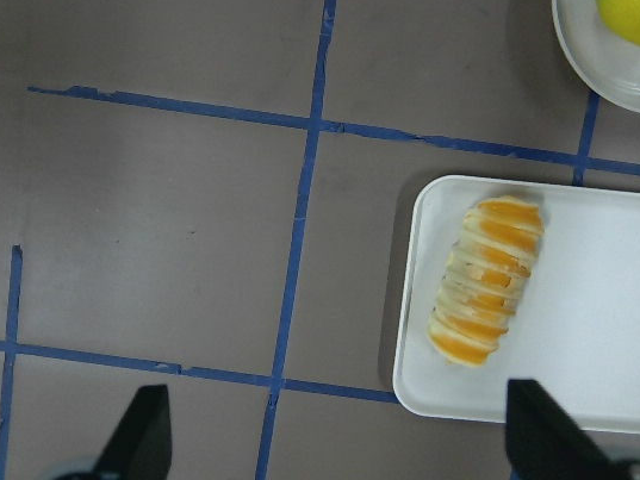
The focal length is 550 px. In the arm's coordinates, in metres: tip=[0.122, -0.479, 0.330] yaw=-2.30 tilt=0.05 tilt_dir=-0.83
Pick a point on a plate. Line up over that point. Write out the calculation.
Plate: pixel (591, 325)
Spot straight below the gripper: (306, 236)
Gap right in the picture ≈ 0.259 m
Gap up in the picture ≈ -0.089 m
Picture right, in the arm's axes = (cos(yaw), sin(yaw)) = (cos(-2.30), sin(-2.30)) = (-0.666, -0.746)
Picture up, in the arm's axes = (-sin(yaw), cos(yaw)) = (0.746, -0.666)
Move = gap right * picture right + gap up * picture up = 0.259 * (-0.666, -0.746) + (-0.089) * (0.746, -0.666) = (-0.239, -0.134) m
Target = tip + move = (0.122, -0.479) + (-0.239, -0.134) = (-0.117, -0.613) m
Distance to move = sqrt((-0.239)^2 + (-0.134)^2) = 0.274 m
Already lined up (within 0.02 m)? 0.274 >= 0.02, so no
